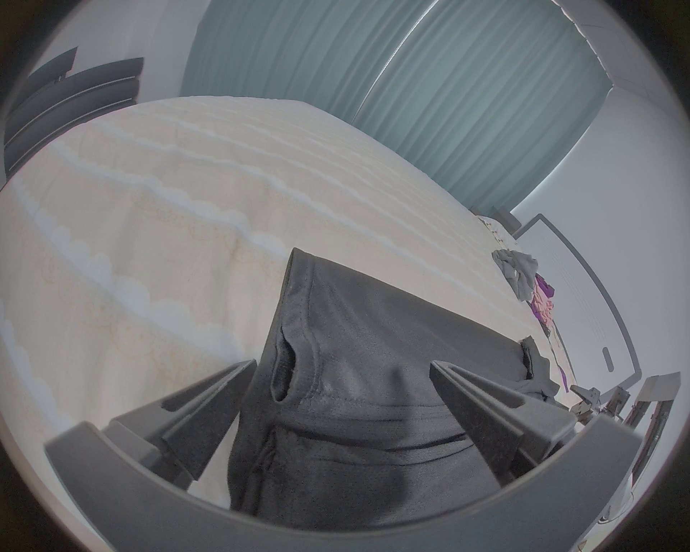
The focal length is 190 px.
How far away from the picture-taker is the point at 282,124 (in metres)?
0.335

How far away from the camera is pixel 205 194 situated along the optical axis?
123mm

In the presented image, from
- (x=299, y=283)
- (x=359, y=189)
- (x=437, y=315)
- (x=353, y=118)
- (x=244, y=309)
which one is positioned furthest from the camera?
(x=353, y=118)

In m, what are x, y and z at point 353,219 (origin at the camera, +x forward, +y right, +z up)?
(0.209, 0.011, 0.066)

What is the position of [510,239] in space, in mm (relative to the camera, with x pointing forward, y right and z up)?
(1003, 1142, 253)

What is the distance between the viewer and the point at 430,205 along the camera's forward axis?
48.6 cm

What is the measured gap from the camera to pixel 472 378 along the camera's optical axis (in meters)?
0.064

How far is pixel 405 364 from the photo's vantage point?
124mm

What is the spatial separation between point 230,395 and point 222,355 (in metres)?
0.021

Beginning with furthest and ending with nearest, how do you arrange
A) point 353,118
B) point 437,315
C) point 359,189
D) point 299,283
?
1. point 353,118
2. point 359,189
3. point 437,315
4. point 299,283

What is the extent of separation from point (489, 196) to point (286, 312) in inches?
80.59

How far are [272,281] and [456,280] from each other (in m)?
0.265

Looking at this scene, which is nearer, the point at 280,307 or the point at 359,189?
the point at 280,307

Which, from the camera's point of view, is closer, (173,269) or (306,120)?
(173,269)

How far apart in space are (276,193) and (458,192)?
1.801 m

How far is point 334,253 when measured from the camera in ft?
0.516

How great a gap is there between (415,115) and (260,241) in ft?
5.218

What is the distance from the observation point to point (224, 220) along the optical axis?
0.391 ft

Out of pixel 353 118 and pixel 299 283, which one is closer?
pixel 299 283

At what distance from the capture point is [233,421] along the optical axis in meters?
0.064

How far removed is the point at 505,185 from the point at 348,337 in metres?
2.072

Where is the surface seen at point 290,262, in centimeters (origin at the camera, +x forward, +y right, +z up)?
(12.8, -3.8, 1.0)

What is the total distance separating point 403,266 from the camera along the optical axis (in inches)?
7.93
